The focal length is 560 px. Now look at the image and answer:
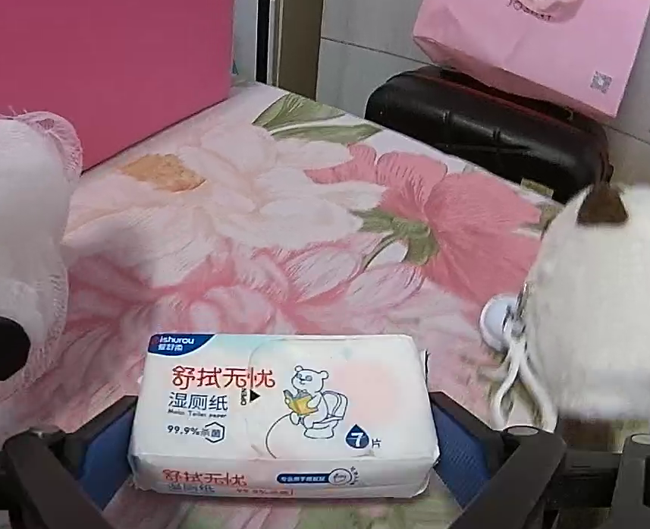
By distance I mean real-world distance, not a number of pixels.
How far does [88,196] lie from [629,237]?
0.762 feet

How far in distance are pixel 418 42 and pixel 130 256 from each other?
2.197 feet

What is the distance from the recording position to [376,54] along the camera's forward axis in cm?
97.3

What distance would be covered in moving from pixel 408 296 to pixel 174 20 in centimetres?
19.3

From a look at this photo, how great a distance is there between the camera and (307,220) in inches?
10.18

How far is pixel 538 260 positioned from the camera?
190 millimetres

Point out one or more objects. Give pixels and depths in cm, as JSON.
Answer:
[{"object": "white plush cat", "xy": [614, 302], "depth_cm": 15.6}, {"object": "white wet-wipe pack", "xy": [284, 416], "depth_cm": 12.8}]

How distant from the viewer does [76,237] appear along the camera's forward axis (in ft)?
0.755

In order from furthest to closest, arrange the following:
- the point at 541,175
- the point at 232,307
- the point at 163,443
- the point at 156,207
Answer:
the point at 541,175 → the point at 156,207 → the point at 232,307 → the point at 163,443

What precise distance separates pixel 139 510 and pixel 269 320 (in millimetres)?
86

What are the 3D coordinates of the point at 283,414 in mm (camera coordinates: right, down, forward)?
(-9, 35, 129)

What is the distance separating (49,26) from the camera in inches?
8.33

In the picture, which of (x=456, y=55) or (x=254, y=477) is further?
(x=456, y=55)

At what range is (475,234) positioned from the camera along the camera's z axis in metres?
0.265

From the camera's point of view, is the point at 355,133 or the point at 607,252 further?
the point at 355,133

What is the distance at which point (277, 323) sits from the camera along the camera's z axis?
0.205 metres

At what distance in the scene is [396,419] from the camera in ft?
0.424

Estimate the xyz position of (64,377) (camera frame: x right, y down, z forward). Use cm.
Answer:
(-8.7, 3.8, 17.2)
